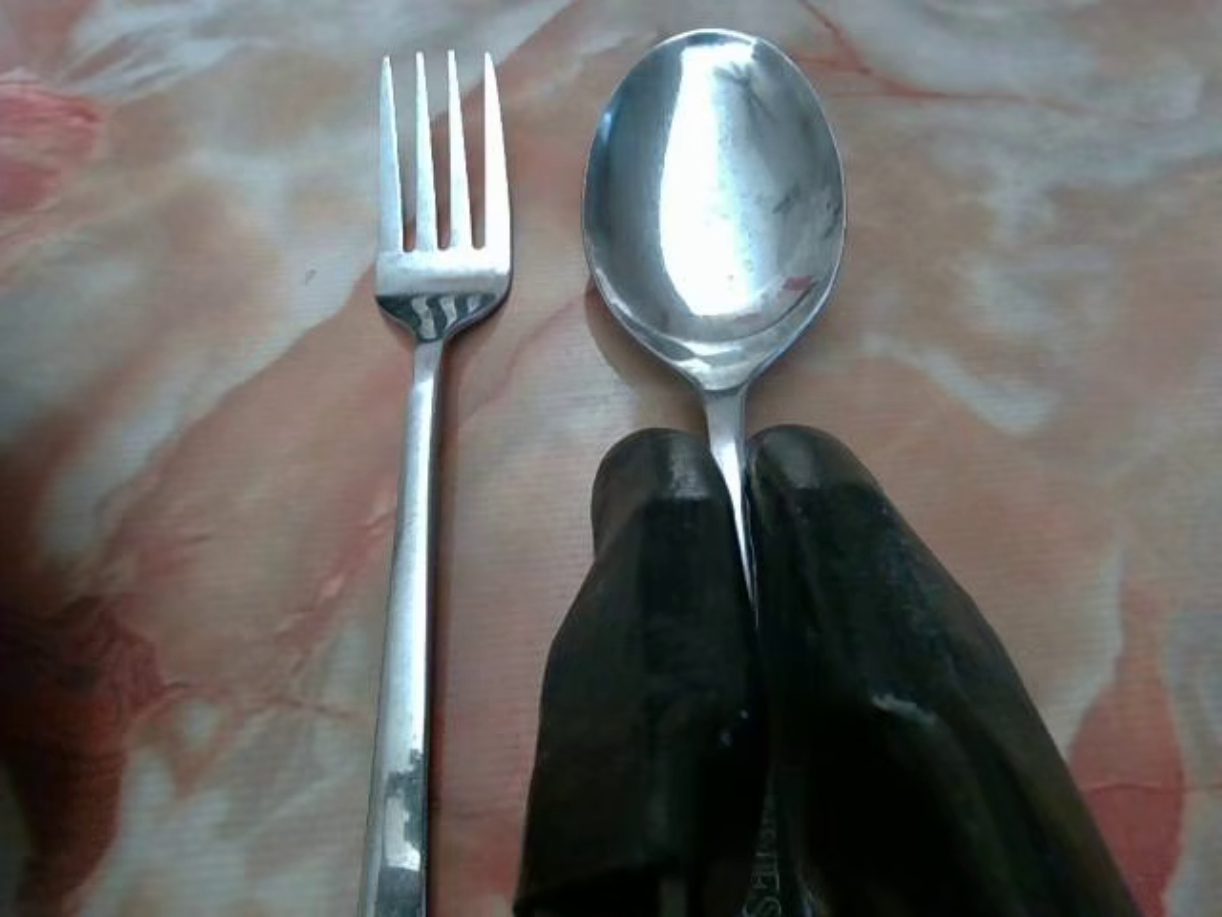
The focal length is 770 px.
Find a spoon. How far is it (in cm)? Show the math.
Position in the image: (716, 182)
Opposite edges: (591, 270), (805, 328)
Size in the image = √((805 - 591)² + (328 - 270)²) = 222 px
True size ≈ 3.7 cm
Depth = focal length · true size / size in the image = 770 · 3.7 / 222 = 12.8 cm
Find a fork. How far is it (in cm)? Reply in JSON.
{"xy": [434, 308], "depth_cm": 12.7}
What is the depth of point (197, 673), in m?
0.10
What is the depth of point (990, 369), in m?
0.13
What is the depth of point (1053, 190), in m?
0.15
